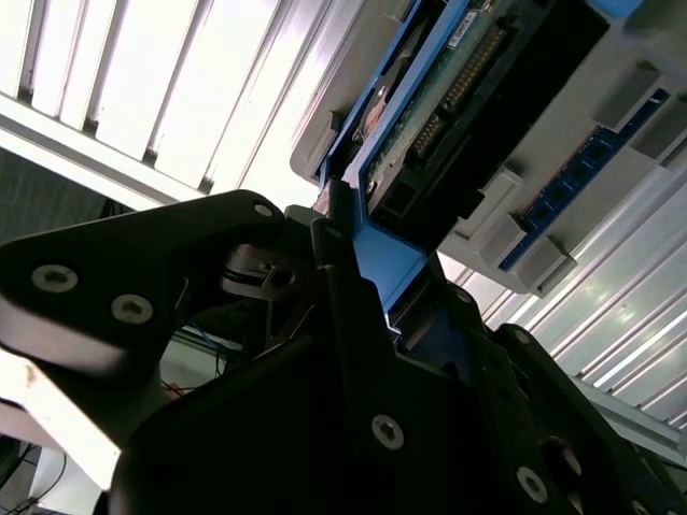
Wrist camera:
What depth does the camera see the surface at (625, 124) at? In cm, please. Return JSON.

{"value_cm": 24.1}

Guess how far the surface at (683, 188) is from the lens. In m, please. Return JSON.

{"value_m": 0.287}

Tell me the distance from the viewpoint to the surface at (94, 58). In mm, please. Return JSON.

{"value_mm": 247}

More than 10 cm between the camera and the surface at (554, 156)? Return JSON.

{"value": true}

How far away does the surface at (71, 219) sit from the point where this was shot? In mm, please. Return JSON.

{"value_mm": 1123}

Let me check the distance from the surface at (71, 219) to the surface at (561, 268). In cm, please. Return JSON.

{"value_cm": 121.3}

